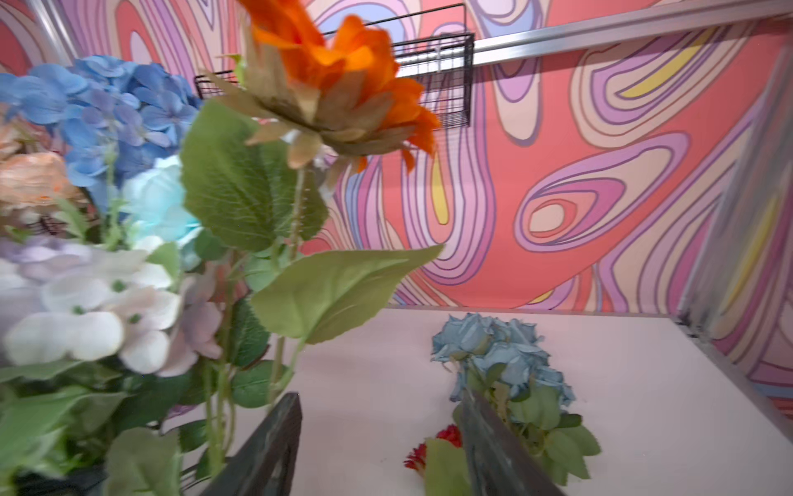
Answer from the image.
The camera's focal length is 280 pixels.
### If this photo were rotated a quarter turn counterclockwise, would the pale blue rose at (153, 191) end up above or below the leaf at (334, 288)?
below

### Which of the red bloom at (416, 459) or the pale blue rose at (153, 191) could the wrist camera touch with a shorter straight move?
the pale blue rose

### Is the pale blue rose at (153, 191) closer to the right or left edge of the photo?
left

